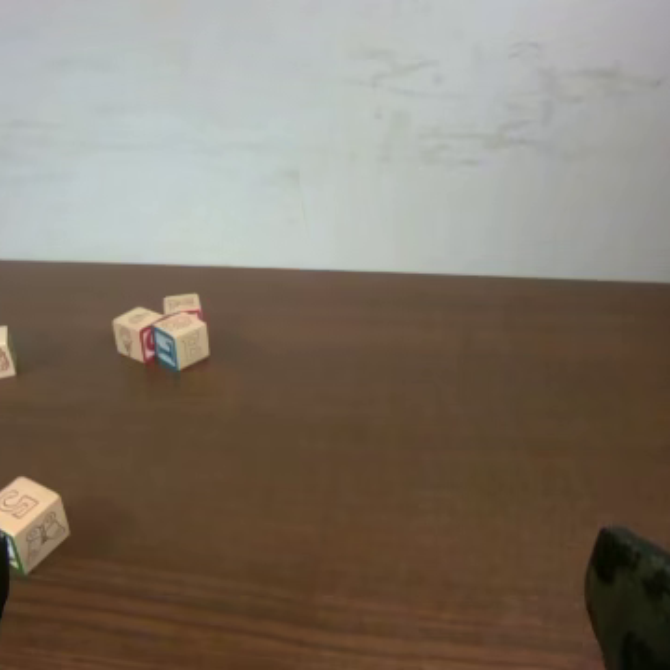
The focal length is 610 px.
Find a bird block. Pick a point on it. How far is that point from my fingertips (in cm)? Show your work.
Where the fingertips would meet: pixel (293, 554), depth ~ 9.5 cm
Bird block: pixel (25, 510), depth ~ 29.6 cm
Forward = object depth - fingertip depth = 29.6 - 9.5 = 20.1 cm
Right of the fingertips ~ -13.2 cm
Down from the fingertips ~ 5.3 cm
Distance = sqrt(forward**2 + right**2 + down**2) = sqrt(20.1**2 + (-13.2)**2 + 5.3**2) = 24.6 cm
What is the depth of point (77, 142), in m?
0.59
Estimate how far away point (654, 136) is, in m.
0.53
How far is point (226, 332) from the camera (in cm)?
51.5
